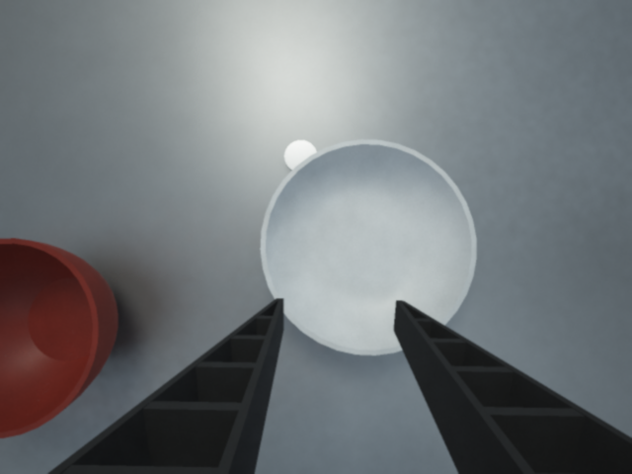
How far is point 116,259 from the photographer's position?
18.7 centimetres

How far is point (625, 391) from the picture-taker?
7.00 inches

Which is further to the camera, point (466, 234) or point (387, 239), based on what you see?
point (387, 239)

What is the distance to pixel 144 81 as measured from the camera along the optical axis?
0.645 ft

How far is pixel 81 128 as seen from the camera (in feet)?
0.637

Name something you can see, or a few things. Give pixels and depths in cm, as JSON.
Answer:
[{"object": "bowl", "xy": [366, 244], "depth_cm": 18.2}, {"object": "coin", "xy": [297, 153], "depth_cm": 18.9}]

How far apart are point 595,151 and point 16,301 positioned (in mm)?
413

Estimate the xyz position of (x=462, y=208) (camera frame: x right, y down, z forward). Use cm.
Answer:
(8.9, -1.7, 16.0)

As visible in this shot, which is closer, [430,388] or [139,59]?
[430,388]

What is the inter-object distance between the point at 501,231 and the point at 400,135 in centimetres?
9.8

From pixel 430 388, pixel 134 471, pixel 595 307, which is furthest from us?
pixel 595 307

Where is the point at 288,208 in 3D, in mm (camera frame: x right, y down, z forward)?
(-18, -18, 172)

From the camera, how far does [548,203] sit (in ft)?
0.616

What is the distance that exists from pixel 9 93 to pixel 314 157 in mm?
236

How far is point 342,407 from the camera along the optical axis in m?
0.178

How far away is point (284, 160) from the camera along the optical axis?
0.189 metres

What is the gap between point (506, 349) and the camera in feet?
0.592

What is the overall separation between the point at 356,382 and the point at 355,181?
13.7 centimetres
